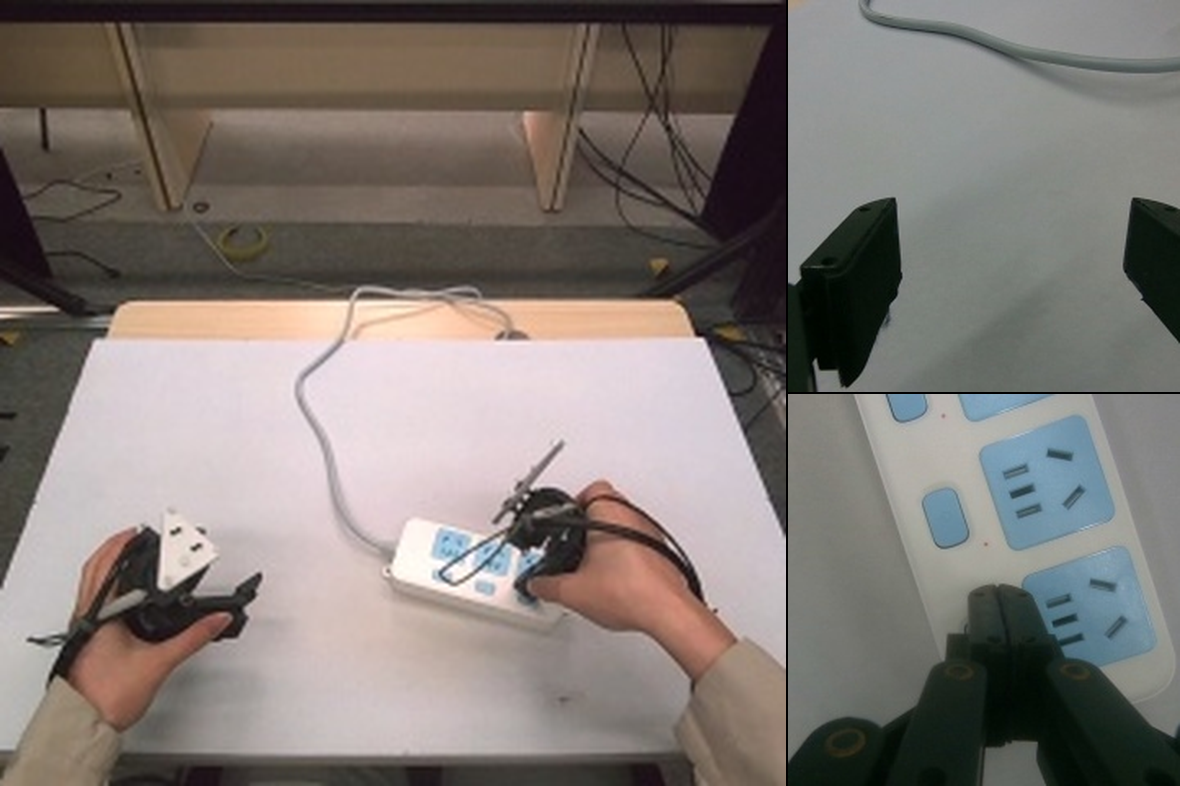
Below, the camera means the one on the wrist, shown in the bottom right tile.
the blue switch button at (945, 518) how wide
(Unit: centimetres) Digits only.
1
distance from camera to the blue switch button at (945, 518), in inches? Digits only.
4
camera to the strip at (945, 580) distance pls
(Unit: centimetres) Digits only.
11
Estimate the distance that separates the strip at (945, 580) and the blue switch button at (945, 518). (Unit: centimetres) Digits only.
2
